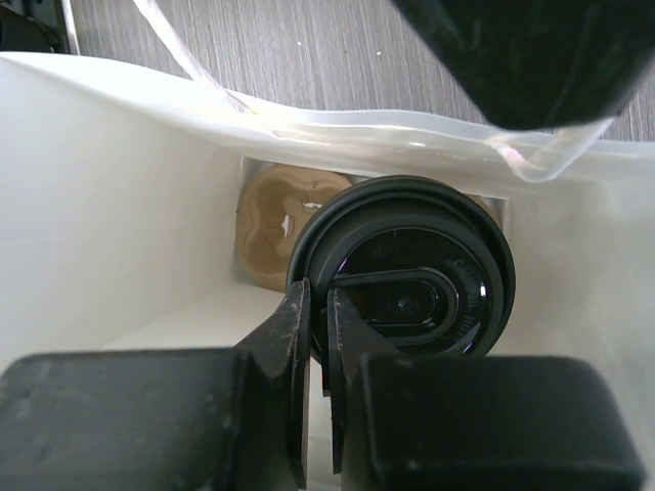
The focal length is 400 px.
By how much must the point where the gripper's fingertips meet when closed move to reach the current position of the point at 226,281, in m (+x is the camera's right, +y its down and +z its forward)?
(-0.087, 0.014, 0.203)

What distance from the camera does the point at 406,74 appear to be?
35.4cm

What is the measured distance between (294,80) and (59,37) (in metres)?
0.237

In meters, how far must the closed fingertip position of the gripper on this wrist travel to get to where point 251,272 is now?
0.219

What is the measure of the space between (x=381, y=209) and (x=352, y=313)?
1.85 inches

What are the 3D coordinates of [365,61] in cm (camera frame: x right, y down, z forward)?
(3.3, -16.4, 35.7)

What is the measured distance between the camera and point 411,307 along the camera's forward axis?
14.6cm

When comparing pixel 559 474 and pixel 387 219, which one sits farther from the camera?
pixel 387 219

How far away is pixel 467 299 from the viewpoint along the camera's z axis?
14.2cm

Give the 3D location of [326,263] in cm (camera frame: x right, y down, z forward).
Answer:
(-0.1, 0.6, 13.9)

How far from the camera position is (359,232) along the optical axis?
137 mm

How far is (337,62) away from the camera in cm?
36.0

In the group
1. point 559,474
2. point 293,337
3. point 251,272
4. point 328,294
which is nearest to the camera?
point 559,474

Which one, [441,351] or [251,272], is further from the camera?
[251,272]

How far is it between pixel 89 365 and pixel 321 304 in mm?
110

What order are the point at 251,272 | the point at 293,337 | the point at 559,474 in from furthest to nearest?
the point at 251,272
the point at 293,337
the point at 559,474

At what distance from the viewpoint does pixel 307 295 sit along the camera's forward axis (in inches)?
5.05

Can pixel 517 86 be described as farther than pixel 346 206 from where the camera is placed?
No

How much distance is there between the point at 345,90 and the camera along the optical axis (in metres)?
0.362

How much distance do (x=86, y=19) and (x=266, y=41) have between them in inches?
7.24

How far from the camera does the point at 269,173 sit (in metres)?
0.341

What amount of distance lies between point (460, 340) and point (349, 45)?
0.303 metres

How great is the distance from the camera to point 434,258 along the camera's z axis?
0.140 metres

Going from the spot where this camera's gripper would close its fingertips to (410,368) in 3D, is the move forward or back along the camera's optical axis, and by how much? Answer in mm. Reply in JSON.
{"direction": "back", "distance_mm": 115}

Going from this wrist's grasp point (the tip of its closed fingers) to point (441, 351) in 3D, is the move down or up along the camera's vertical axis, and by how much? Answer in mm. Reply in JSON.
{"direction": "down", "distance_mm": 21}

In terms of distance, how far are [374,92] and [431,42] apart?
1.136 ft

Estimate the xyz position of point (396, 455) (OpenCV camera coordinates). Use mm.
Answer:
(6, 18, 33)
